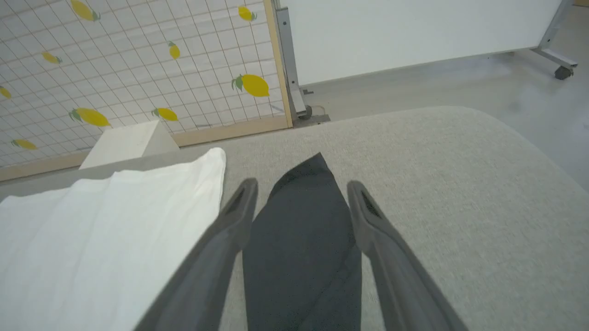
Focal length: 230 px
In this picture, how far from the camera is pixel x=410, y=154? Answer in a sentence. The distance from the camera to pixel x=410, y=154 comes out to 27.8 cm.
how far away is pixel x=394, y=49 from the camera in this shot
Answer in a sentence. Pixel x=394, y=49 is at a depth of 89.0 cm.
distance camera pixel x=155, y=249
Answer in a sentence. From where the picture was taken, pixel x=155, y=249 is about 22.5 cm away.
